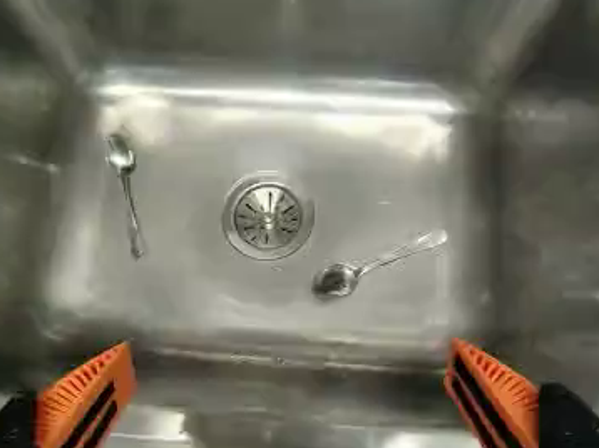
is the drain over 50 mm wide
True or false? true
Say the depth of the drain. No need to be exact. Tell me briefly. Looks like 486 mm.
